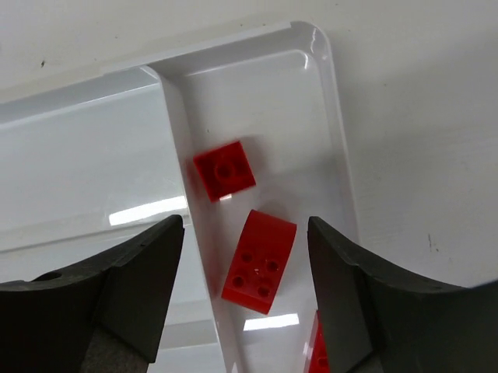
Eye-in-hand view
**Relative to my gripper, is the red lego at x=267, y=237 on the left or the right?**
right

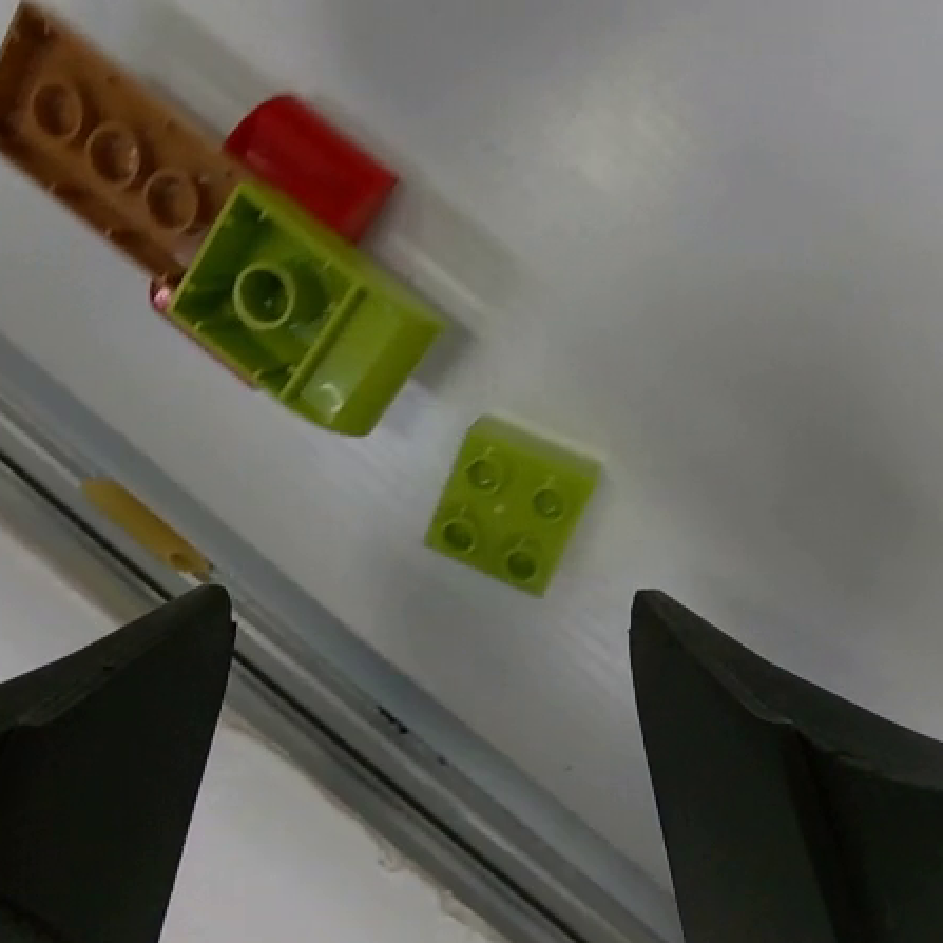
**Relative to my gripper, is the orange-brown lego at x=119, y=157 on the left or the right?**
left

